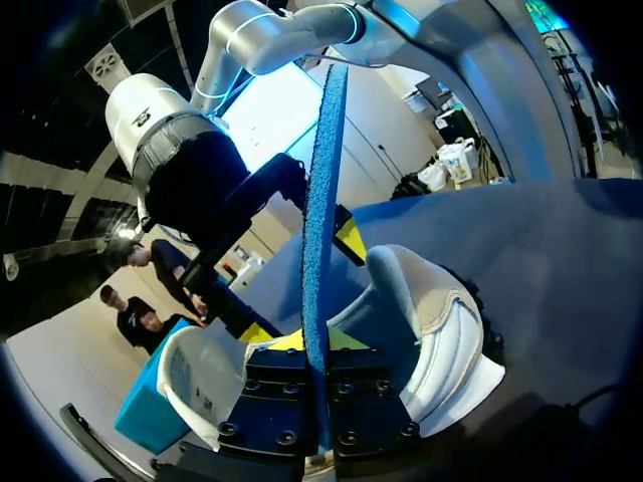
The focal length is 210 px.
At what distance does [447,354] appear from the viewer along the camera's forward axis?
6.9 cm

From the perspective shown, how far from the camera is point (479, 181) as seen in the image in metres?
1.454

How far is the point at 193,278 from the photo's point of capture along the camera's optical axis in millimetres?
140

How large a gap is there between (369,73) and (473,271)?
2785 mm

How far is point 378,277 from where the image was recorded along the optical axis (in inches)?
4.05

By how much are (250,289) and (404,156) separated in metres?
2.326

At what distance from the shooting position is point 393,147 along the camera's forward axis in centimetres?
221.8

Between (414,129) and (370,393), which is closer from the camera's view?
(370,393)

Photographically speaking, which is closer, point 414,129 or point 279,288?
point 279,288

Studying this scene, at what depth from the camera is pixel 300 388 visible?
2.40 inches

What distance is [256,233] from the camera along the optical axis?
6.957 ft

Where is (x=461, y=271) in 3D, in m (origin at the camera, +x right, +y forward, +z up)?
(0.150, 0.188, -0.027)

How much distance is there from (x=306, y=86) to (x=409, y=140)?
155.9cm

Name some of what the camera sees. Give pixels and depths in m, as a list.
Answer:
- shoe (437,321): 0.073 m
- insole (322,192): 0.067 m

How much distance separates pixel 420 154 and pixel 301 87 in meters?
1.751

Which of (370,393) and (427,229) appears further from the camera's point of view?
(427,229)

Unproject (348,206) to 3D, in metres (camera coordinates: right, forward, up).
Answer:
(0.308, 2.275, 0.432)

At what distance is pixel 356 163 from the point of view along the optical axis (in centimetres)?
218.9
